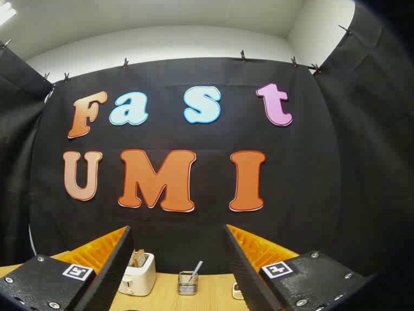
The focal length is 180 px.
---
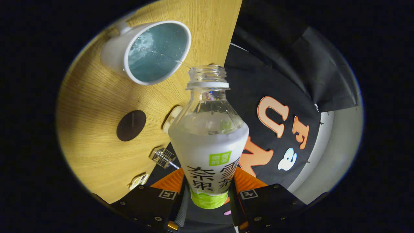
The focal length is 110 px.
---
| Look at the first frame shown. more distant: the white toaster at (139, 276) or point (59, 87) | point (59, 87) |
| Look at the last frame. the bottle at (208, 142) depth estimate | 61 millimetres |
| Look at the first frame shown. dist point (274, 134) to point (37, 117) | 1542 millimetres |
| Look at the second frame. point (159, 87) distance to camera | 255 millimetres |
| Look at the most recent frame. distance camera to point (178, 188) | 80 millimetres |
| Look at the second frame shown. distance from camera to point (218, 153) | 64 millimetres |
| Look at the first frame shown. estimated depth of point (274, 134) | 798 millimetres |
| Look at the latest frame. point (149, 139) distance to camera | 343 millimetres |
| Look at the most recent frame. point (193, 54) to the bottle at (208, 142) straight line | 344 millimetres |
